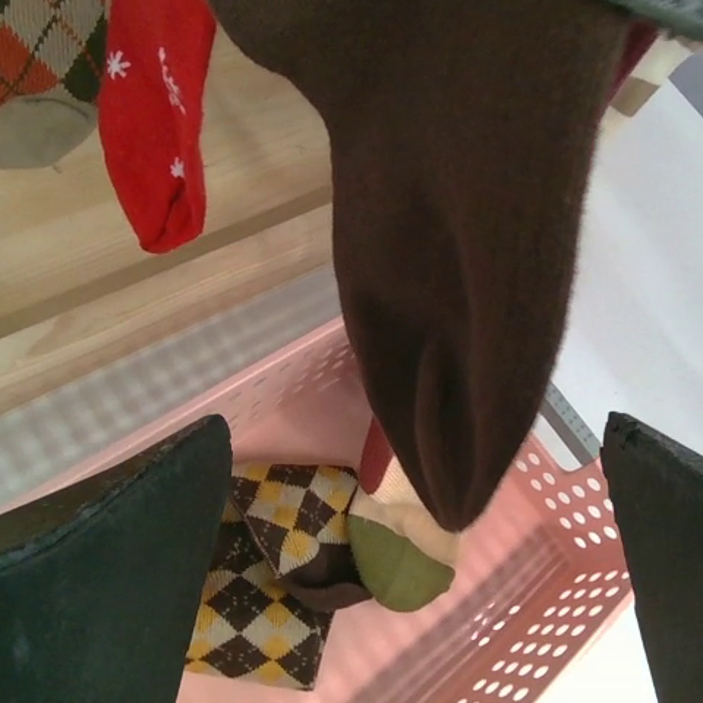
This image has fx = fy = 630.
To be level with the pink basket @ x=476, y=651, the gripper must still advance 17 mm.
The arm's lateral step to align the jaws with the pink basket is 33 mm to the right.
Relative to the jaws, the side-to-side position of the brown sock @ x=456, y=87 is 8 mm to the right.
